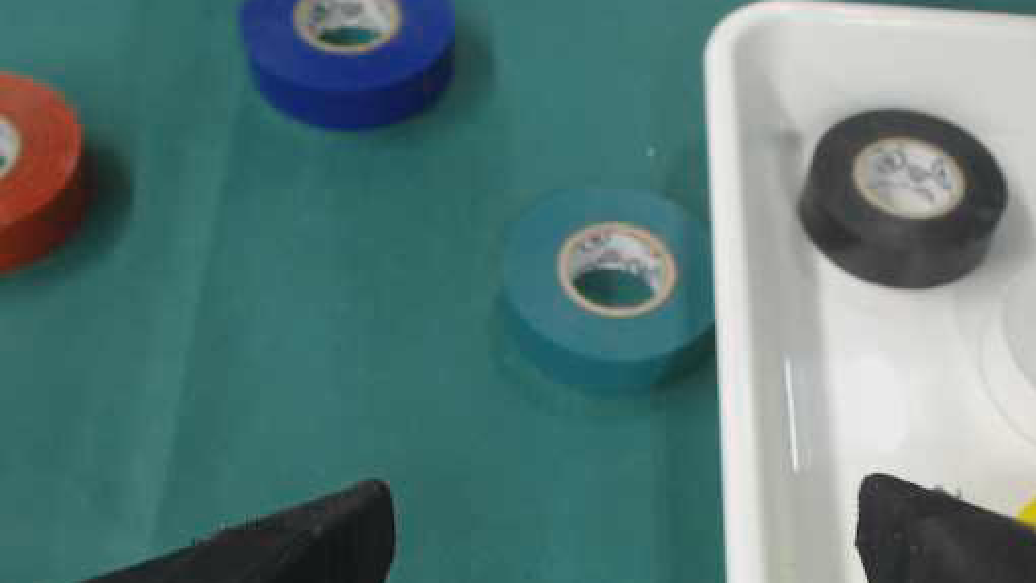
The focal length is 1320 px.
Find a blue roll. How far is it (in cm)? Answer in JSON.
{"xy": [350, 47], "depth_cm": 44.1}
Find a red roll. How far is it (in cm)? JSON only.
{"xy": [43, 149], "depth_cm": 40.6}
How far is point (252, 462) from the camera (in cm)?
37.5
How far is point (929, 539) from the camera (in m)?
0.126
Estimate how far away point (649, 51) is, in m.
0.482
